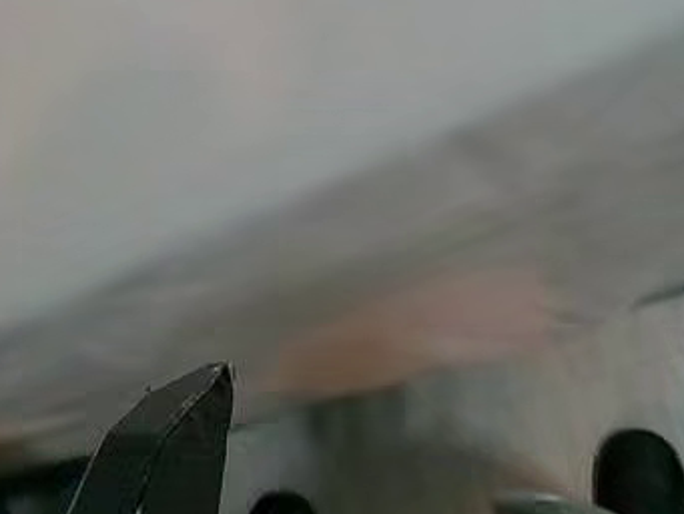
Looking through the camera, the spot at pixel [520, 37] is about 8.2 in away.
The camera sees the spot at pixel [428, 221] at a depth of 10.7 in.
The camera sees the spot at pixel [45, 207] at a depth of 10.2 in.
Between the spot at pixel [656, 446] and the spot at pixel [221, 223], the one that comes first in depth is the spot at pixel [221, 223].
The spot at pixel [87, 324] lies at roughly 11.5 in from the camera.
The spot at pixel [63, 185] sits 10.1 in from the camera.
